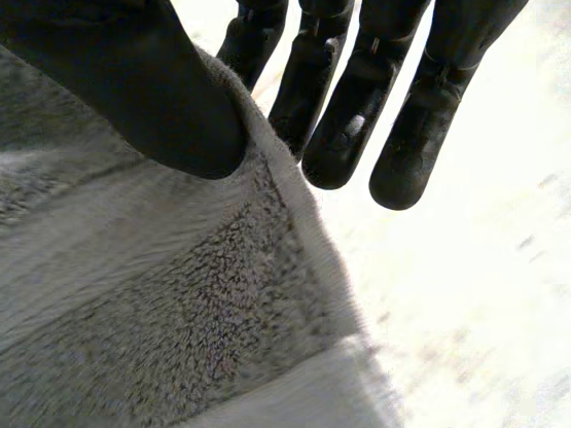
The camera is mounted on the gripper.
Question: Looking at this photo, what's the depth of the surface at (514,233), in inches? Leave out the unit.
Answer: 24.1

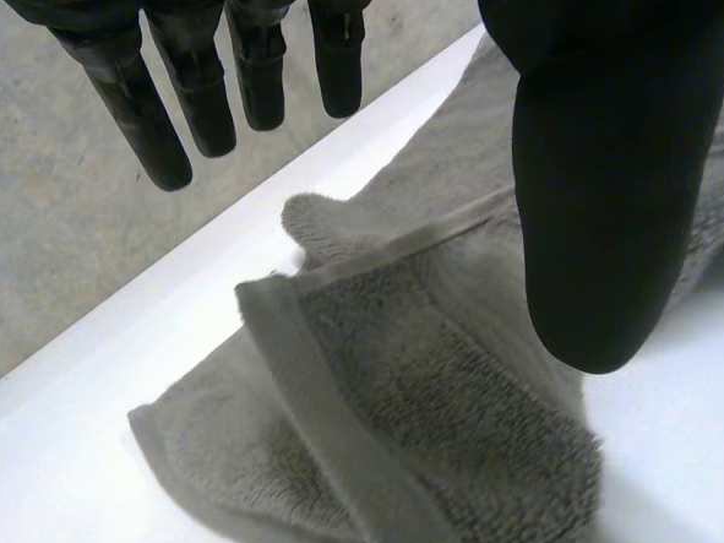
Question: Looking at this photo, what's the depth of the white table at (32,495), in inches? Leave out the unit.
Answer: 13.0

